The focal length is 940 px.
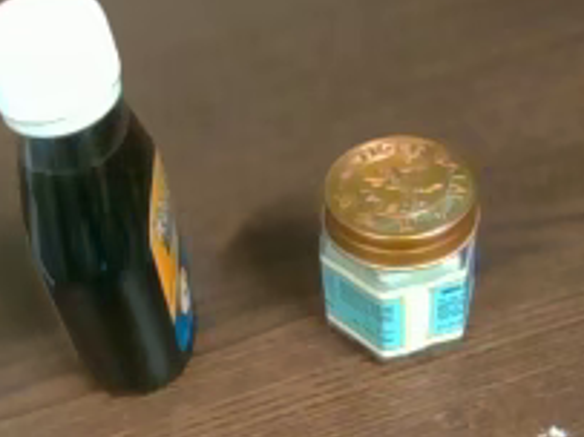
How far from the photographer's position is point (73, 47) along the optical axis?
198mm

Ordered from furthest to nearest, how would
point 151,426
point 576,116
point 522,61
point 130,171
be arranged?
1. point 522,61
2. point 576,116
3. point 151,426
4. point 130,171

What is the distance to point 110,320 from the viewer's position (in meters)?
0.239

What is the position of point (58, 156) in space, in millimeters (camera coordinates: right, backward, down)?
(-53, -209, -14)

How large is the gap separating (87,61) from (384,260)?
3.47 inches

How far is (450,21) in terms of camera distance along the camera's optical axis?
380 millimetres

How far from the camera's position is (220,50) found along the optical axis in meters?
0.383

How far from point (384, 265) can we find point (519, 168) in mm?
99

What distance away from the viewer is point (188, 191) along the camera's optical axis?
32.6 cm

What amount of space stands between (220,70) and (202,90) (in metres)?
0.013

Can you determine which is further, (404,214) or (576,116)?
(576,116)

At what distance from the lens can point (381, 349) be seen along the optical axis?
26.3 centimetres

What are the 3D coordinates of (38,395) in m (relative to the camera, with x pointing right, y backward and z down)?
(-0.076, -0.270, 0.053)

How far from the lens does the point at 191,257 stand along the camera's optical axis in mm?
303

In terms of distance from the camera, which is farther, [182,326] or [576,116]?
[576,116]

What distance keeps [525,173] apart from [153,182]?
0.452 feet

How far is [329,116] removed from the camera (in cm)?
34.7

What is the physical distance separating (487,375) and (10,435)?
0.136 metres

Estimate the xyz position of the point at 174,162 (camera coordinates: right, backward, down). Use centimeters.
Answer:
(-4.3, -33.8, -2.0)

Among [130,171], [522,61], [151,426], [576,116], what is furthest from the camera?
[522,61]

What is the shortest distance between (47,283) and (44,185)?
0.031m

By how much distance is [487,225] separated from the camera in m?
0.301
